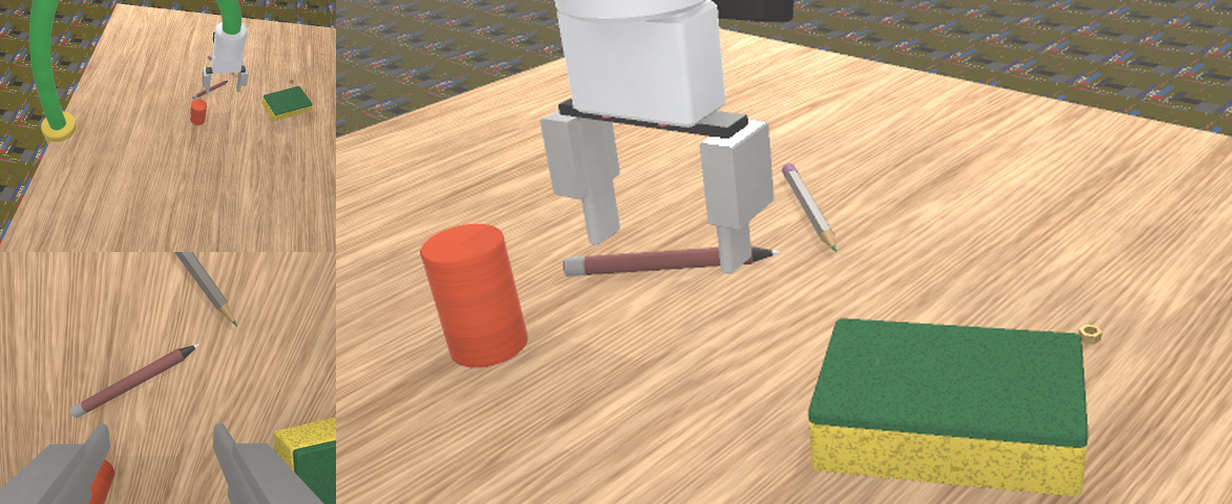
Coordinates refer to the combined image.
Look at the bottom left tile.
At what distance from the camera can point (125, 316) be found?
0.428ft

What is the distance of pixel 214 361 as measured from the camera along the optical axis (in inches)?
5.53

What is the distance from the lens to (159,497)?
0.18m

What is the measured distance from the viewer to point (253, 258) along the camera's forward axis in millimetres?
119

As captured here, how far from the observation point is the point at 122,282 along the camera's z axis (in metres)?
0.12

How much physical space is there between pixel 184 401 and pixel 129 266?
12.0 centimetres

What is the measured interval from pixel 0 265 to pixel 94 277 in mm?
71

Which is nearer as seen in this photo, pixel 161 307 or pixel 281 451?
pixel 161 307

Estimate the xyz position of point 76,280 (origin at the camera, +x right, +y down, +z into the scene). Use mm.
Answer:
(-71, -75, 123)

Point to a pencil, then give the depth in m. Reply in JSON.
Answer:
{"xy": [206, 283], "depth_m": 0.116}

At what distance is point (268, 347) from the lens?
0.451 ft

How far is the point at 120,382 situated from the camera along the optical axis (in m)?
0.14

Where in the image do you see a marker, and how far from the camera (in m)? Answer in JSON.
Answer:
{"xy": [132, 380], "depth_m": 0.134}

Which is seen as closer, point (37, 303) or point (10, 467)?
point (37, 303)

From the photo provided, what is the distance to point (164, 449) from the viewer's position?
0.545ft

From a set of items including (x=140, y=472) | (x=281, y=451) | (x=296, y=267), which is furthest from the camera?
(x=140, y=472)

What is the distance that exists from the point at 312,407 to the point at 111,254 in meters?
0.22

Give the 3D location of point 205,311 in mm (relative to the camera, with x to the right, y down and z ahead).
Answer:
(31, -54, 129)

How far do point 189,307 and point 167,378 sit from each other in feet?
0.20
